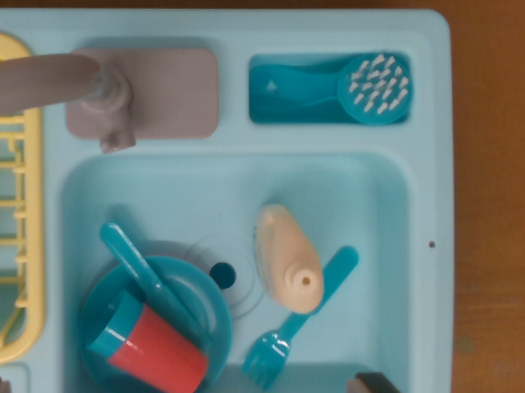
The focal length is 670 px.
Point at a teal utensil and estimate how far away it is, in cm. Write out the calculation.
Location: (161, 300)
Endpoints: (101, 226), (202, 349)
Apparent span = sqrt((202 - 101)**2 + (349 - 226)**2) = 159 px
Real span ~ 10.2 cm
Depth = focal length * real span / apparent span = 670 * 10.2 / 159 = 43.0 cm
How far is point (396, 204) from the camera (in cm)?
40.8
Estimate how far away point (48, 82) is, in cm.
22.0
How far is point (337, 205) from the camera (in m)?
0.448
